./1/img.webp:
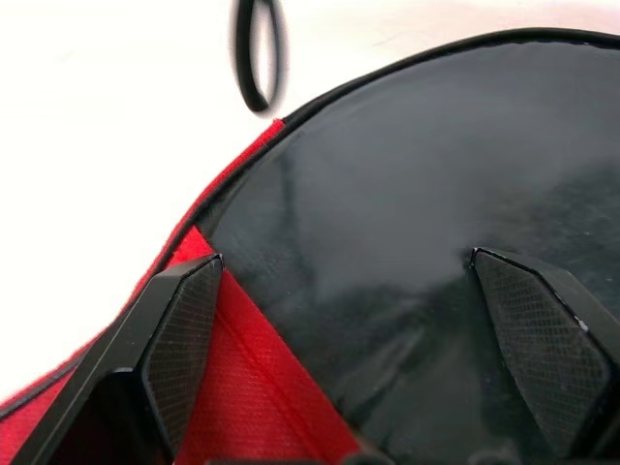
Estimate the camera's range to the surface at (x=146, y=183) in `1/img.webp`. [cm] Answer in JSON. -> {"answer_cm": 13.5}
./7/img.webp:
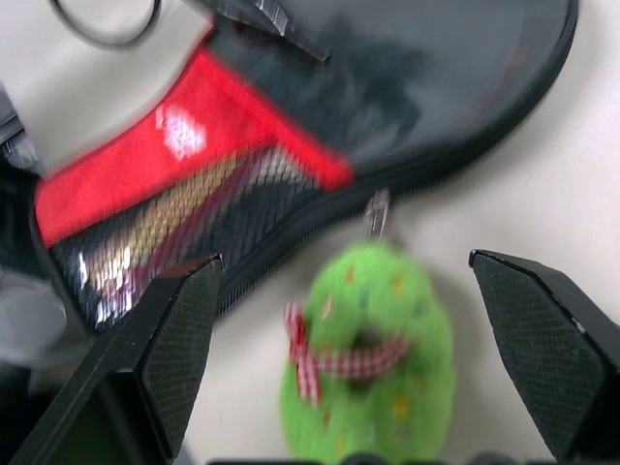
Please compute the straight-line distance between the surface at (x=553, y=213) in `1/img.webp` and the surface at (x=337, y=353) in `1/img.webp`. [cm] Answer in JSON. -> {"answer_cm": 7.4}
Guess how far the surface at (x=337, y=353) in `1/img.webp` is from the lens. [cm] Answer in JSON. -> {"answer_cm": 9.2}
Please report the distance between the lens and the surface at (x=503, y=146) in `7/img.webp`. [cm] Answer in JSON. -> {"answer_cm": 15.0}
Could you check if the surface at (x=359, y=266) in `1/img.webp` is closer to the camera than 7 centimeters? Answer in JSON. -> {"answer": false}
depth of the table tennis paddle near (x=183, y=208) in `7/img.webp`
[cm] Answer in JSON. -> {"answer_cm": 17.0}
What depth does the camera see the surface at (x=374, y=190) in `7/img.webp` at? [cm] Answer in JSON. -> {"answer_cm": 15.0}
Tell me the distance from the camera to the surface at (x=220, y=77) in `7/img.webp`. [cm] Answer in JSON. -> {"answer_cm": 19.3}
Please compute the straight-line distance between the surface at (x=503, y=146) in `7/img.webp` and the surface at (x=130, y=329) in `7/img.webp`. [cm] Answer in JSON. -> {"answer_cm": 14.6}
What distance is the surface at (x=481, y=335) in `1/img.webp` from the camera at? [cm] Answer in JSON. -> {"answer_cm": 9.5}
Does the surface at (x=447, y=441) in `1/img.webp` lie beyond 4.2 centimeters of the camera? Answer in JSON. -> {"answer": true}
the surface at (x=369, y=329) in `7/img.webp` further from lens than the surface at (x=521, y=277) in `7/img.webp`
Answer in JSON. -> {"answer": true}
